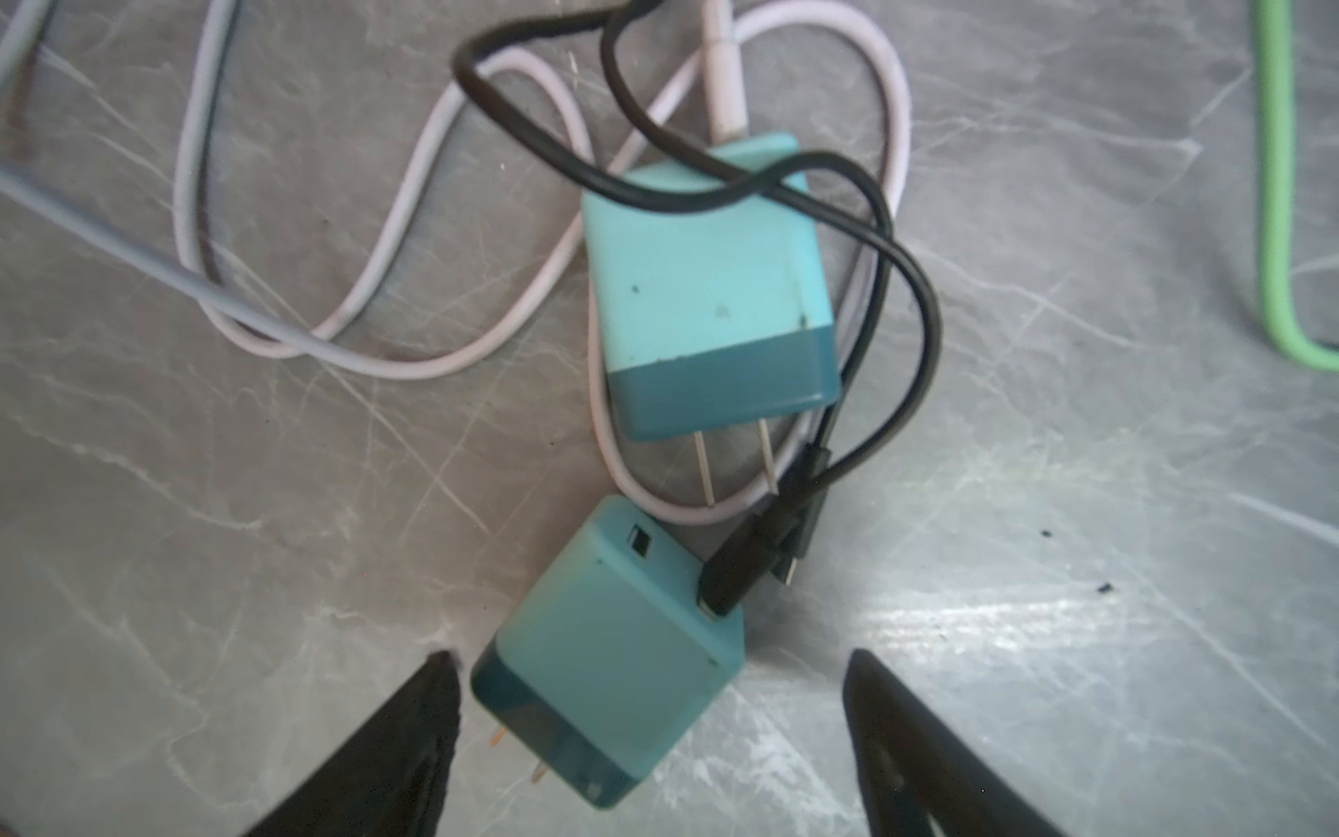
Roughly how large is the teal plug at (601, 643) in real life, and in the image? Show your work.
Physical span ~ 3.9 cm
Opposite edges: (534, 586), (693, 723)
Span in pixels = sqrt((693 - 534)**2 + (723 - 586)**2) = 210 px
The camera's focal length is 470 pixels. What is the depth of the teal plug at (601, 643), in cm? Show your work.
Distance from the camera = focal length * physical span / span in pixels = 470 * 3.9 / 210 = 8.7 cm
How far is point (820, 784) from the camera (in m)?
0.12
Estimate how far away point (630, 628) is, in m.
0.09
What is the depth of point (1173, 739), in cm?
10.3
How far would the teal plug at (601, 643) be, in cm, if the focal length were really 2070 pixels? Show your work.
Distance from the camera = focal length * physical span / span in pixels = 2070 * 3.9 / 210 = 38.4 cm
